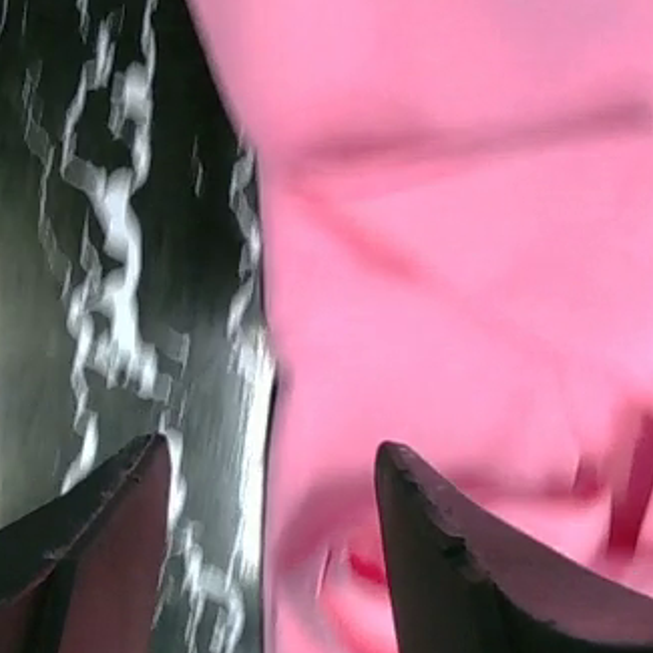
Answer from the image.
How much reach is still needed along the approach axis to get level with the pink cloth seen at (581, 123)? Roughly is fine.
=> About 0.11 m.
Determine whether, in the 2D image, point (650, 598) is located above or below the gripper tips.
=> Point (650, 598) appears below the gripper tips in the 2D image.
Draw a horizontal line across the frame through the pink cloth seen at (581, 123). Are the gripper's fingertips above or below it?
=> In the frame, the gripper's fingertips are below the pink cloth seen at (581, 123).
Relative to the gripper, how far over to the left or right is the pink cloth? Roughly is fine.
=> Maybe 0.09 m right.
